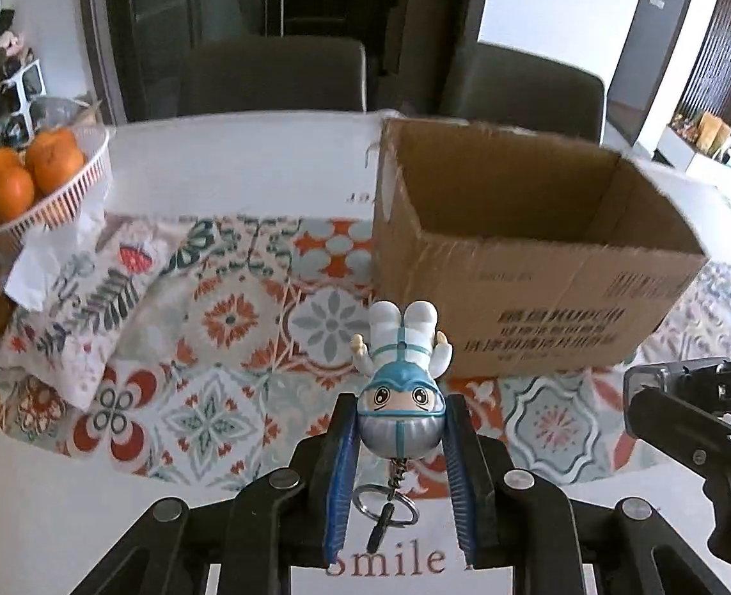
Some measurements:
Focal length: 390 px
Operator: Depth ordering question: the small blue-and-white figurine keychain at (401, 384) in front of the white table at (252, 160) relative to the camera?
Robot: Yes
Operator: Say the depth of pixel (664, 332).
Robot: 35.1 cm
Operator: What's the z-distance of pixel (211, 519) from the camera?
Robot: 6.7 cm
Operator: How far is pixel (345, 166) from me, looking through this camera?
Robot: 50.9 cm
